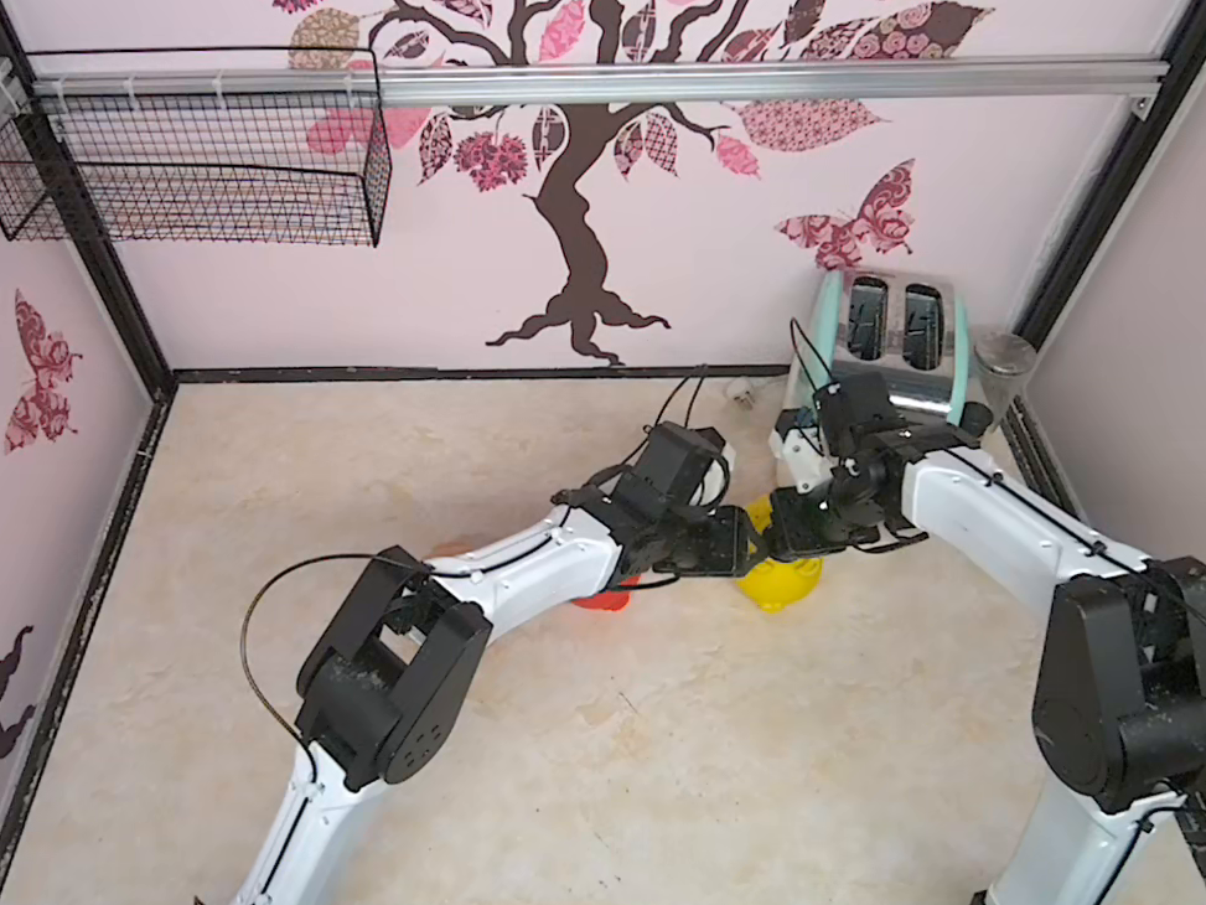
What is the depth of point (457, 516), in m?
1.087
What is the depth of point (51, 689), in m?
0.990
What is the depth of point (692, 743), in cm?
91.0
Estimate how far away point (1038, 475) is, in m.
1.175
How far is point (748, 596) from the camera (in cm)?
100.4
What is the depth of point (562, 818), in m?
0.861
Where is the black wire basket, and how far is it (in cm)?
(48, 167), 99.2 cm
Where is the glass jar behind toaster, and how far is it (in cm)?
(998, 365), 104.4 cm
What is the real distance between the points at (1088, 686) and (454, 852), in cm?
57.1
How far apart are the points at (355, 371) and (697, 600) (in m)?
0.587
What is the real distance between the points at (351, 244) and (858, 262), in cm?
65.8
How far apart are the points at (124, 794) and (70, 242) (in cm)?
62.8
